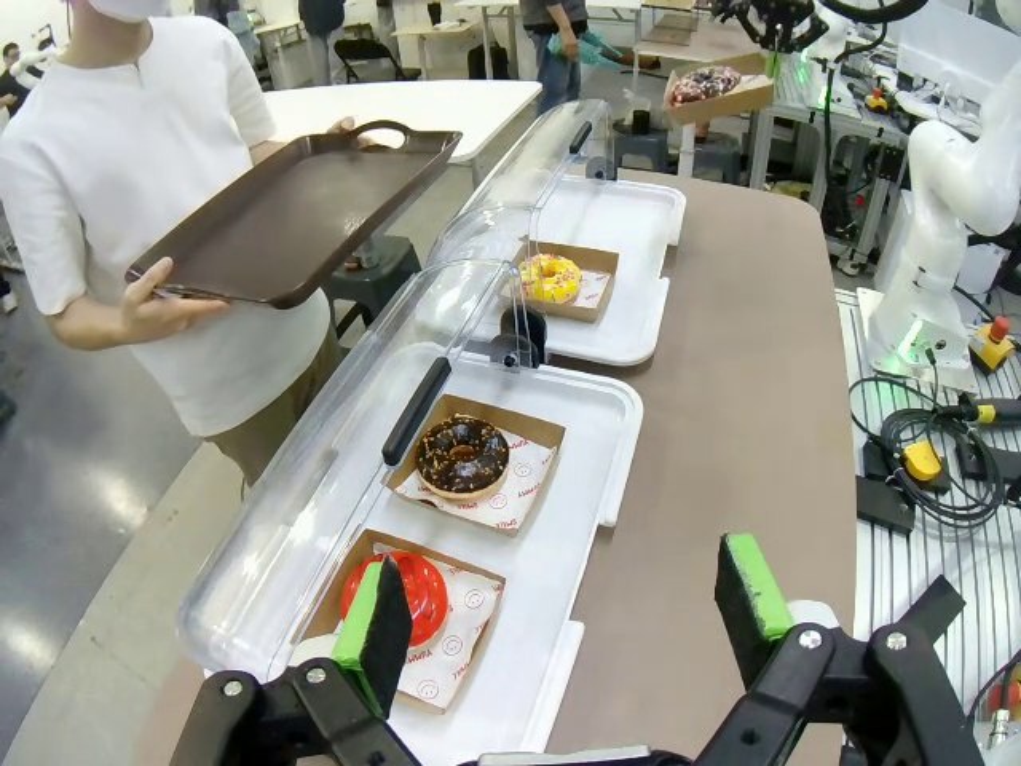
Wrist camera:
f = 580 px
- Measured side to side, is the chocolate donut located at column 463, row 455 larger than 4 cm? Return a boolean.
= true
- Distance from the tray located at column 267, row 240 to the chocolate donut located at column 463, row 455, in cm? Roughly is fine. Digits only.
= 30
